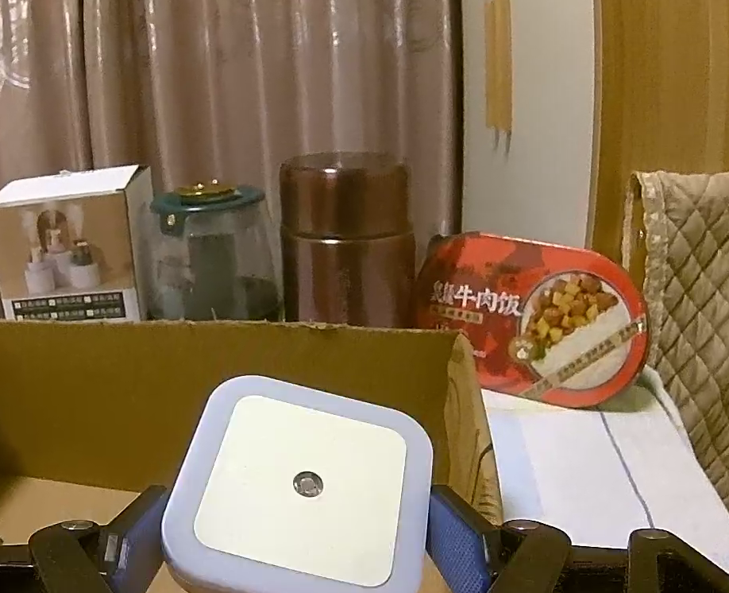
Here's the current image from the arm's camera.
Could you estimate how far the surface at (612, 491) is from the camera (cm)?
37.7 cm

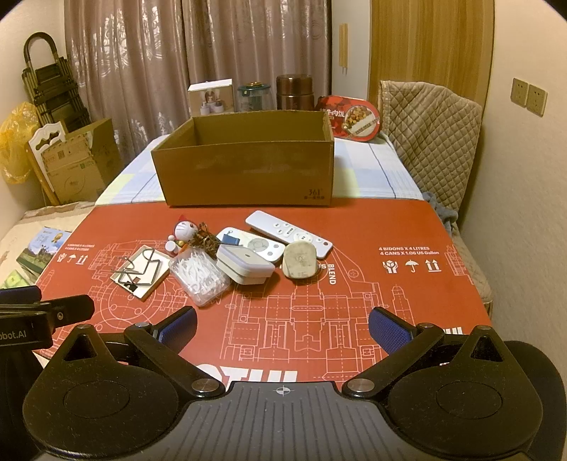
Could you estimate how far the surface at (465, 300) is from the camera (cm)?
31.5 cm

